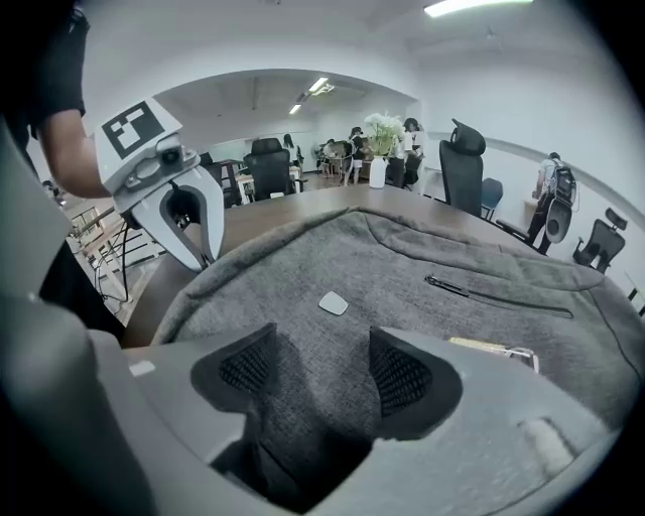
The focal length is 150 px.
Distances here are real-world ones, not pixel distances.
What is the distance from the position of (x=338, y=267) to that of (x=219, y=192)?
0.484 ft

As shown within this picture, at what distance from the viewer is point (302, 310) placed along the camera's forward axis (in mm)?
112

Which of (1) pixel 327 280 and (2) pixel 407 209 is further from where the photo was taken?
(2) pixel 407 209

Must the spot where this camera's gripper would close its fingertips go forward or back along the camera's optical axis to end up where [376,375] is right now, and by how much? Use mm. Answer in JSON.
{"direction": "back", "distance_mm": 35}

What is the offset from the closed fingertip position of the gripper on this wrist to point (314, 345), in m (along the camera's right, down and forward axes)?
(0.002, 0.011, -0.011)

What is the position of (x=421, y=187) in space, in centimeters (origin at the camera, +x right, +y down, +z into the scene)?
(212.9, -138.8, 279.0)

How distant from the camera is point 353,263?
5.51 inches

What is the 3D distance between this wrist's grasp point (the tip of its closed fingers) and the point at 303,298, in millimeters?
22

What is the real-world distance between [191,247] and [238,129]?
6531 mm

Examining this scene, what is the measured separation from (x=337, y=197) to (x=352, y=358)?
46.8 cm

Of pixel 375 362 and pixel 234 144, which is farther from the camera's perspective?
pixel 234 144

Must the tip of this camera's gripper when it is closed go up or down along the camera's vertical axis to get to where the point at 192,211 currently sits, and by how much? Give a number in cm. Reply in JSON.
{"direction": "up", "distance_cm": 9.9}

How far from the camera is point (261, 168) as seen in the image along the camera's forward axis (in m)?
1.559

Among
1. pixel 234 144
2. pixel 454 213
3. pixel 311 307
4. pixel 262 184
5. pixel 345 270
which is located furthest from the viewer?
pixel 234 144

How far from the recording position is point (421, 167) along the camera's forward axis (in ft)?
8.751

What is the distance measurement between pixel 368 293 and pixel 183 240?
173 mm

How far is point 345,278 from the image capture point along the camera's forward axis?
13.0 centimetres

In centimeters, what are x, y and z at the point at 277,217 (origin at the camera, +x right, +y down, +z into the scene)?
(-10.9, -8.6, 35.8)

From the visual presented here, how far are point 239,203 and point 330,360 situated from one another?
2239 millimetres

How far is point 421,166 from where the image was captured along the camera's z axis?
8.733 ft

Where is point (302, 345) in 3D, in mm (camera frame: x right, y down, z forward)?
(-13, 64, 95)

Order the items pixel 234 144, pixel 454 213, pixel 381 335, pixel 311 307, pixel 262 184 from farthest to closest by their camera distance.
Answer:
1. pixel 234 144
2. pixel 262 184
3. pixel 454 213
4. pixel 311 307
5. pixel 381 335

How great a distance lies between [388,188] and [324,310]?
601 millimetres

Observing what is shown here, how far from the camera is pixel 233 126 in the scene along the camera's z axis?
3950 millimetres

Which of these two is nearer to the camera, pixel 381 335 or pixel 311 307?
pixel 381 335

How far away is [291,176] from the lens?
1767 millimetres

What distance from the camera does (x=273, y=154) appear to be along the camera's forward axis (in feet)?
5.072
